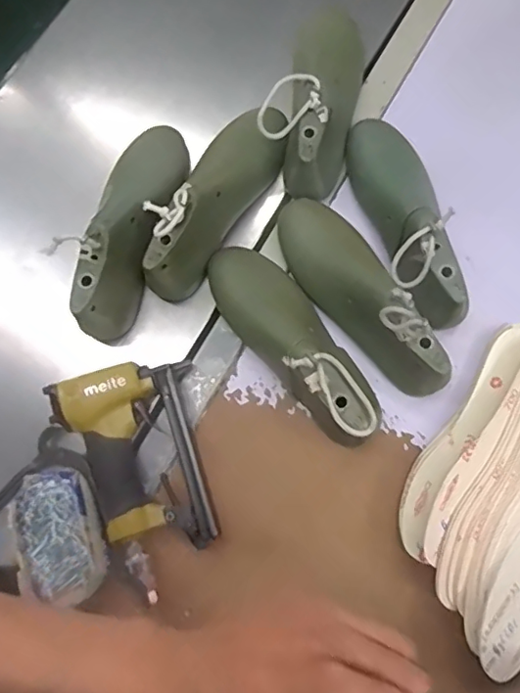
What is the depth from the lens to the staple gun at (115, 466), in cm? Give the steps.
Edge pixels: (115, 365), (143, 533)
True span across the line of sight ≈ 17.0 cm
Apparent span = √((143 − 115)² + (533 − 365)²) = 170 px
Focal length ≈ 540 px
Distance = focal length × true span / apparent span = 540 × 17.0 / 170 = 54.0 cm
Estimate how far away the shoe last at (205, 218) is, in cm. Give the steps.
Edge pixels: (262, 135), (151, 290)
True span across the line of sight ≈ 20.4 cm
Apparent span = √((262 − 151)² + (290 − 135)²) = 191 px
Distance = focal length × true span / apparent span = 540 × 20.4 / 191 = 57.7 cm
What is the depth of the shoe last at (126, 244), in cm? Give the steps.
Edge pixels: (164, 125), (89, 336)
True span across the line of sight ≈ 23.8 cm
Apparent span = √((164 − 89)² + (336 − 125)²) = 224 px
Distance = focal length × true span / apparent span = 540 × 23.8 / 224 = 57.4 cm
